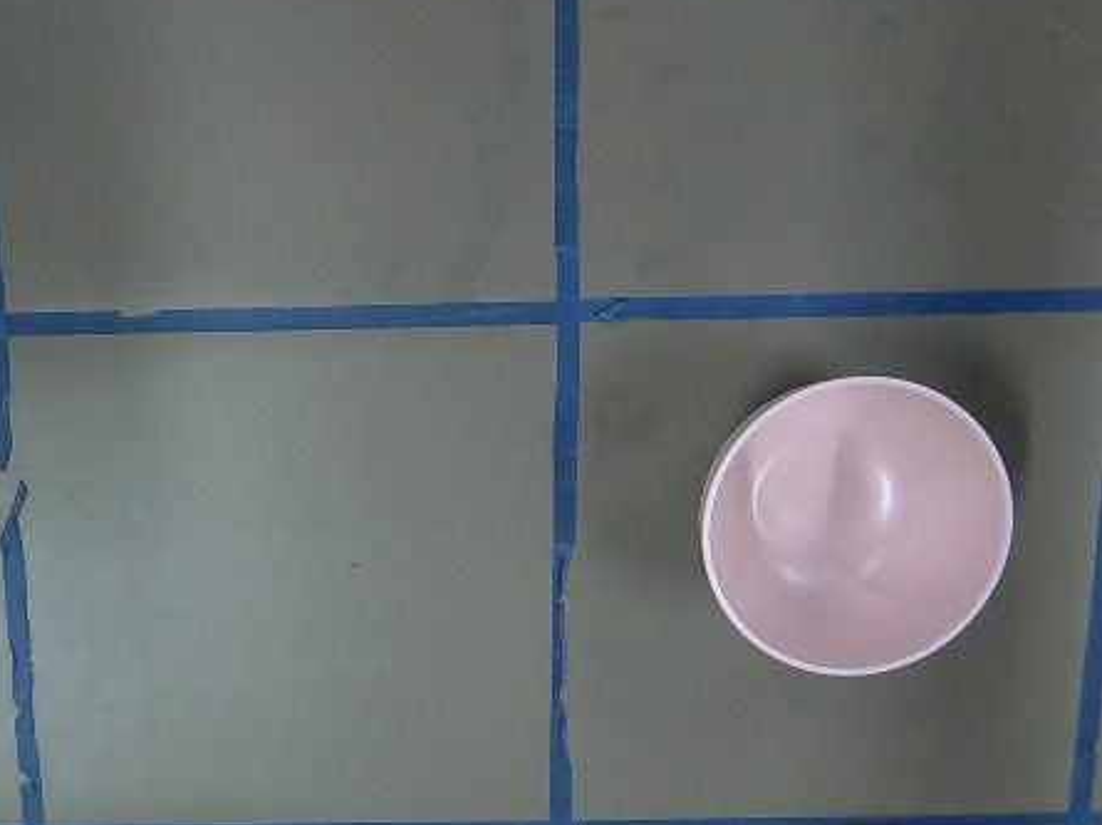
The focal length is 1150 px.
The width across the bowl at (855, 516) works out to 12 centimeters.
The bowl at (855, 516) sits 50 centimeters from the camera.
